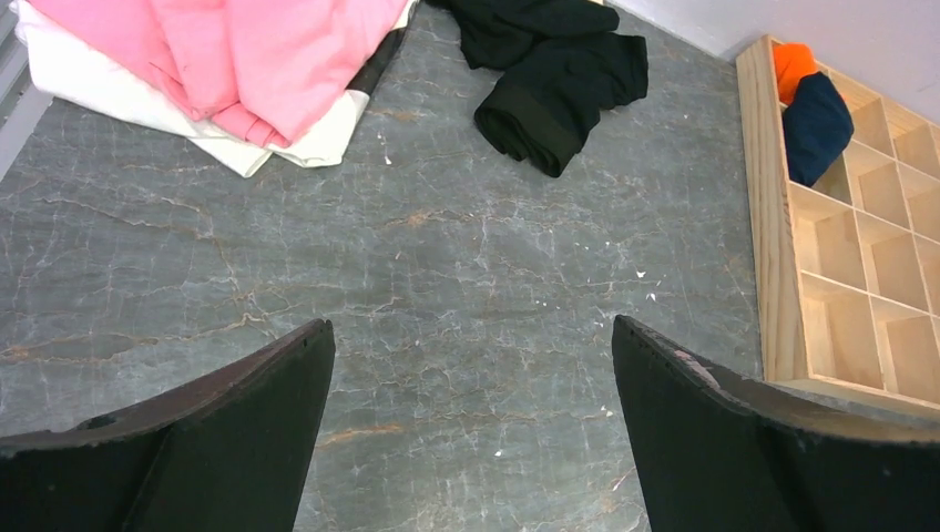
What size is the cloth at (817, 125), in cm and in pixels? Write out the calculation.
Physical size ≈ 11.5 cm
Endpoints: (811, 75), (824, 172)
Size in the image = sqrt((824 - 811)^2 + (172 - 75)^2) = 98 px
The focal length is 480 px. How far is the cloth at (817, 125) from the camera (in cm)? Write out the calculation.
Depth = focal length * physical size / size in the image = 480 * 11.5 / 98 = 56.3 cm
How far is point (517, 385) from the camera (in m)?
0.39
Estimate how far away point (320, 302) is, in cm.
35.5
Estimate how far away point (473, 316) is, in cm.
39.8
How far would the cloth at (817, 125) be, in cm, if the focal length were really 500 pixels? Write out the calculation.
Depth = focal length * physical size / size in the image = 500 * 11.5 / 98 = 58.7 cm
